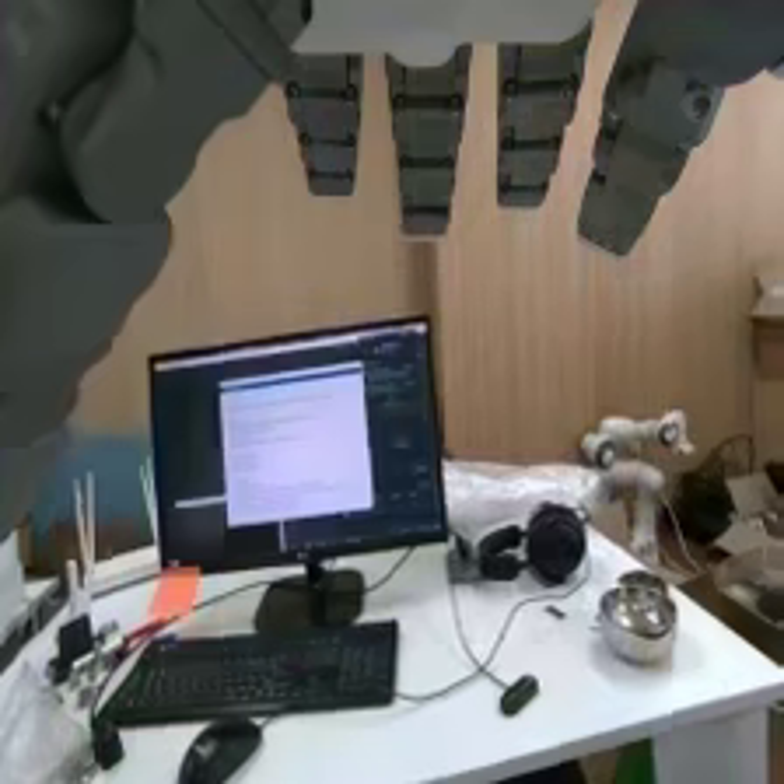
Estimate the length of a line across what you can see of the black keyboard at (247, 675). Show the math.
Real size ≈ 43.4 cm
Edges: (121, 686), (393, 663)
Apparent size = √((393 − 121)² + (686 − 663)²) = 273 px
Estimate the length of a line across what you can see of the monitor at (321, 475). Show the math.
Real size ≈ 53.3 cm
Edges: (158, 492), (437, 464)
Apparent size = √((437 − 158)² + (492 − 464)²) = 280 px
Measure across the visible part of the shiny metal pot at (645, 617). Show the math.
Real size ≈ 10.5 cm
Edges: (600, 617), (673, 617)
Apparent size = 673 − 600 = 73 px
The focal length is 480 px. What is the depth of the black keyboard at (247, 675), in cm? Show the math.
Depth = focal length × real size / apparent size = 480 × 43.4 / 273 = 76.3 cm
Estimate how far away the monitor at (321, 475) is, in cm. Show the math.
Depth = focal length × real size / apparent size = 480 × 53.3 / 280 = 91.4 cm
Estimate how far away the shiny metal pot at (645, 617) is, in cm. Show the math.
Depth = focal length × real size / apparent size = 480 × 10.5 / 73 = 69.0 cm
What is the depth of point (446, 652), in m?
0.769
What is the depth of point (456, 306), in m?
2.528
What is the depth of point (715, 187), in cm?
286.0
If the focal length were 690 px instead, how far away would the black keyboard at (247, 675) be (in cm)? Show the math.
Depth = focal length × real size / apparent size = 690 × 43.4 / 273 = 109.7 cm
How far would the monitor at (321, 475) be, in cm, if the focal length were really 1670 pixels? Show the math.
Depth = focal length × real size / apparent size = 1670 × 53.3 / 280 = 317.9 cm
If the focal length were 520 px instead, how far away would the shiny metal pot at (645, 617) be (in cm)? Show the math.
Depth = focal length × real size / apparent size = 520 × 10.5 / 73 = 74.8 cm
